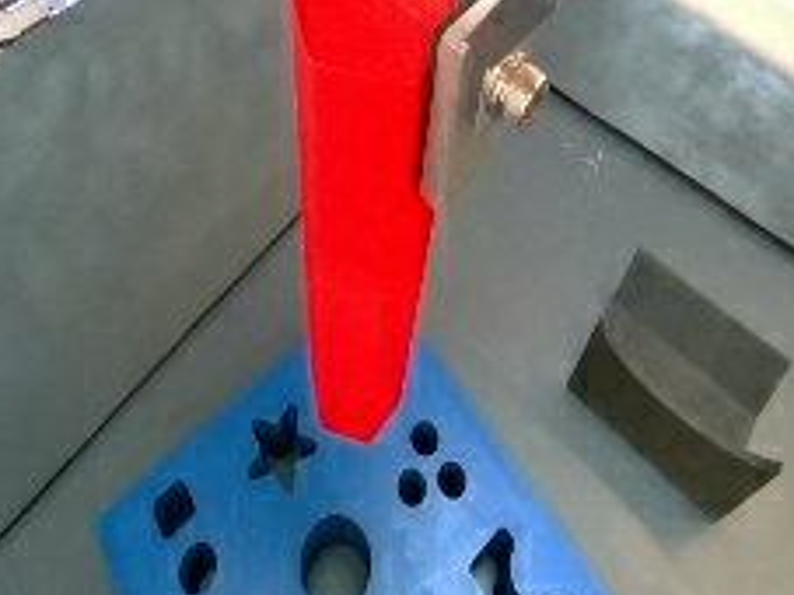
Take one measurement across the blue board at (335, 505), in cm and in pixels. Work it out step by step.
Physical size ≈ 26.7 cm
Opposite edges: (117, 505), (540, 505)
Size in the image = 540 - 117 = 423 px
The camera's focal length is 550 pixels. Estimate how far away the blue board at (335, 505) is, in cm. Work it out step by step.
Distance = focal length * physical size / size in the image = 550 * 26.7 / 423 = 34.7 cm
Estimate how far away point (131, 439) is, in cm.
41.7
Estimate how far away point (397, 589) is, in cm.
32.1
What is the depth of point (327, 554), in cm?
37.3
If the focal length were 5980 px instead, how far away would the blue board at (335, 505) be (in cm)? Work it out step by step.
Distance = focal length * physical size / size in the image = 5980 * 26.7 / 423 = 377.5 cm
